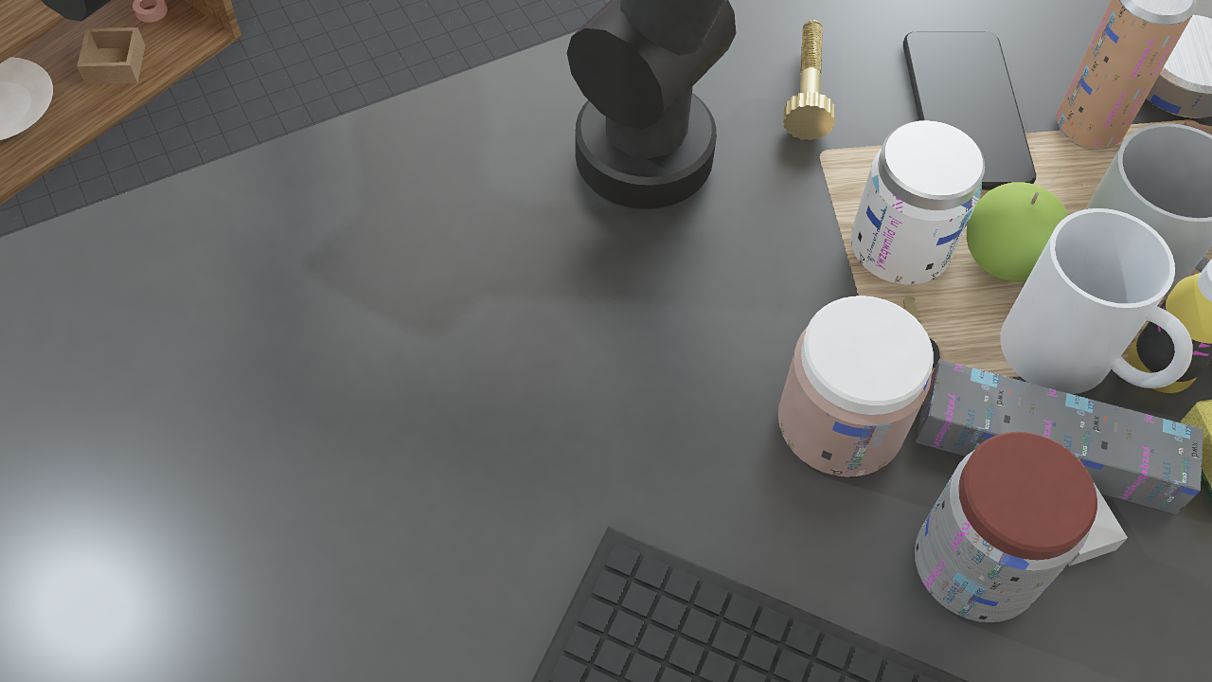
Q1. Do you think the jar at <1006, 526> or the phone at <971, 98> is closer to the camera?
[A] the jar
[B] the phone
A1. A

Q2. Which of the surface at <605, 186> and the surface at <735, 603> is the camera farther from?
[A] the surface at <605, 186>
[B] the surface at <735, 603>
A2. A

Q3. Tell me how far into the scene the box at <1084, 426> sits, measured from the camera.
[A] 0.495 meters
[B] 0.758 meters
[C] 1.161 meters
A3. B

Q4. camera to the surface at <721, 493> distance pls
[A] 1.420 meters
[B] 0.416 meters
[C] 0.768 meters
[D] 0.225 meters
A4. C

Q5. Which is nearer in depth, the surface at <840, 656> or the surface at <938, 44>?
[A] the surface at <840, 656>
[B] the surface at <938, 44>
A5. A

Q6. Taking 1.7 meters as the threshold, is the surface at <1204, 420> beyond it from the camera?
[A] No
[B] Yes
A6. A

